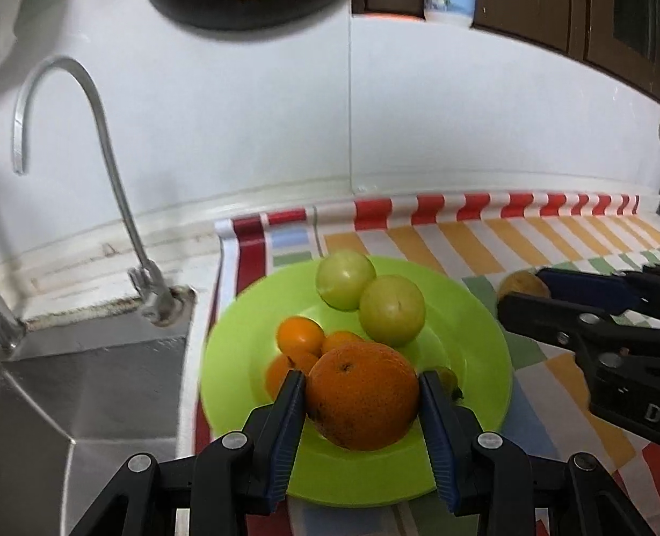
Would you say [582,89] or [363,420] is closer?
[363,420]

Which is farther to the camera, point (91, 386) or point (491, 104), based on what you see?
point (491, 104)

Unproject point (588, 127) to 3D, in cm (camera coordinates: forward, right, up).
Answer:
(35.8, 38.6, 22.9)

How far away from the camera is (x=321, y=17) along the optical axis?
0.257 metres

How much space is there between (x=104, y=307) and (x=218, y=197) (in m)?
0.187

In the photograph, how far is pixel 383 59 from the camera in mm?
292

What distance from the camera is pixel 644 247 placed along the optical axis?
34.9 cm

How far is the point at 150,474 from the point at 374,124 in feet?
1.169

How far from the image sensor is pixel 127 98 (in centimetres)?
26.4

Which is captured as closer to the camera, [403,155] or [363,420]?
[363,420]

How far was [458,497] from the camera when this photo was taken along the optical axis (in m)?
0.056

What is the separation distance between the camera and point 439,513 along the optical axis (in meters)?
0.138

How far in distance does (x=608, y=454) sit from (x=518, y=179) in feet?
1.212

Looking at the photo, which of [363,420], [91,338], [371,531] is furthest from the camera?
[91,338]

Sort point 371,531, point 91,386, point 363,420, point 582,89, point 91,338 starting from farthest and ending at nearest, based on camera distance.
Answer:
point 582,89 → point 91,338 → point 91,386 → point 371,531 → point 363,420

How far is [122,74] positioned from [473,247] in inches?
16.98

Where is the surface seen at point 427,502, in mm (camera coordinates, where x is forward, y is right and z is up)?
(144, 52, -131)

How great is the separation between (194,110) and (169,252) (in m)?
0.166

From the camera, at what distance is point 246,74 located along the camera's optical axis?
0.923 ft

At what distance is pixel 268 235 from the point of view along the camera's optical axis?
0.371 metres

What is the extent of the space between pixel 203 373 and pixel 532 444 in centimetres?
22.9

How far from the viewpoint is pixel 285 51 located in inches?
10.80

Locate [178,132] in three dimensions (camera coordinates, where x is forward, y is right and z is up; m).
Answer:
(0.301, -0.162, 0.144)
